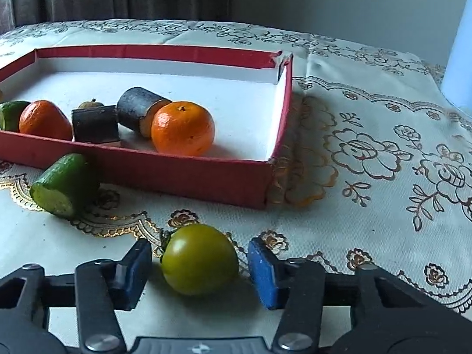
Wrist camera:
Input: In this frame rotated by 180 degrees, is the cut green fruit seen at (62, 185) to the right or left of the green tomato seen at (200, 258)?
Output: Right.
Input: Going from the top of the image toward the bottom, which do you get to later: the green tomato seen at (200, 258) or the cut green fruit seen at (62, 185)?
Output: The green tomato.
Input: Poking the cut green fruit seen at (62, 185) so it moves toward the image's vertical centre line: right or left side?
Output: Left.
